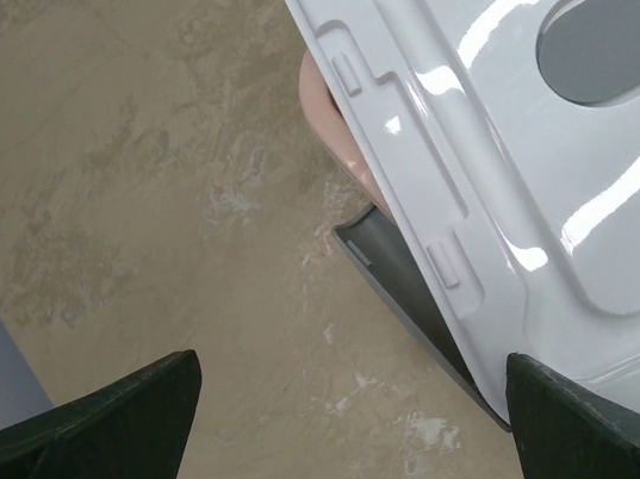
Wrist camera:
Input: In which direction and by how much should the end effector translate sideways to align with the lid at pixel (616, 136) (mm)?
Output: 80 mm right
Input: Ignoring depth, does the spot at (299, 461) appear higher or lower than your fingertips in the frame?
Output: Lower
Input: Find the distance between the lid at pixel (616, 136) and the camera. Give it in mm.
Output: Approx. 154 mm
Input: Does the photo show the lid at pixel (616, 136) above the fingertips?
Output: Yes
